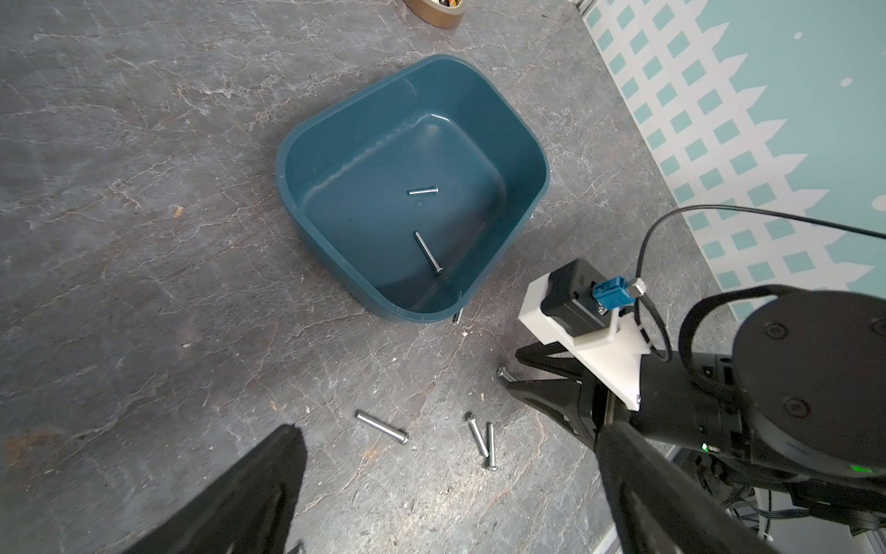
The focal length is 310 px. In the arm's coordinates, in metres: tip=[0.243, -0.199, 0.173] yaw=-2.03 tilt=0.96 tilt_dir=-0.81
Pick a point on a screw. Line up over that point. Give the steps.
Screw: at (472, 418)
Going straight down, the gripper lands at: (352, 425)
Offset right in the picture ≈ 0.098 m
Offset up in the picture ≈ 0.004 m
Picture right, in the arm's axes = (cos(yaw), sin(yaw)) = (cos(-2.03), sin(-2.03)) = (-0.443, -0.896)
Picture up, in the arm's axes = (-sin(yaw), cos(yaw)) = (0.896, -0.443)
Move = offset right * picture right + offset up * picture up = 0.098 * (-0.443, -0.896) + 0.004 * (0.896, -0.443) = (-0.040, -0.090) m
New position = tip + move = (0.243, -0.199) + (-0.040, -0.090) = (0.203, -0.289) m
Length of the move = sqrt((-0.040)^2 + (-0.090)^2) = 0.098 m
Lined up before the move (within 0.02 m)? 0.098 >= 0.02, so no
